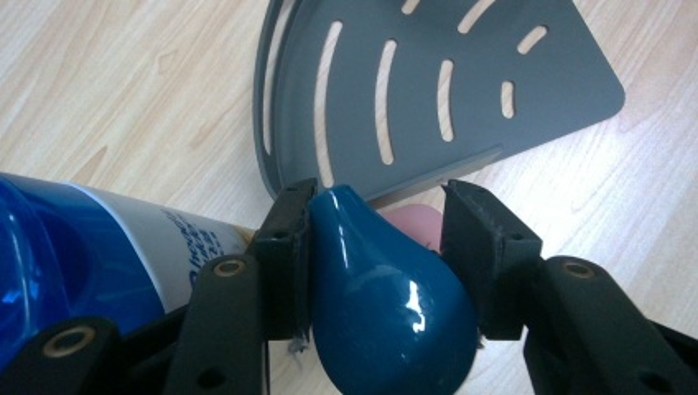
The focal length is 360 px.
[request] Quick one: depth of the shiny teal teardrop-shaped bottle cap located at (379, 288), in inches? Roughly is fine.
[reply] Looks like 3 in.
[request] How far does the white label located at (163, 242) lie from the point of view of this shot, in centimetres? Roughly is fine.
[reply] Estimated at 10 cm.
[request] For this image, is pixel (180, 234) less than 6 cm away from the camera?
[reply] no
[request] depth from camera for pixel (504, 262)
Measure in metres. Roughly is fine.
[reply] Depth: 0.07 m.
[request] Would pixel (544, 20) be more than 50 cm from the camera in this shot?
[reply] no
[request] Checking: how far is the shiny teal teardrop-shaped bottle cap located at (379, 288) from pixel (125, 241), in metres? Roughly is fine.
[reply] Roughly 0.06 m in a straight line.
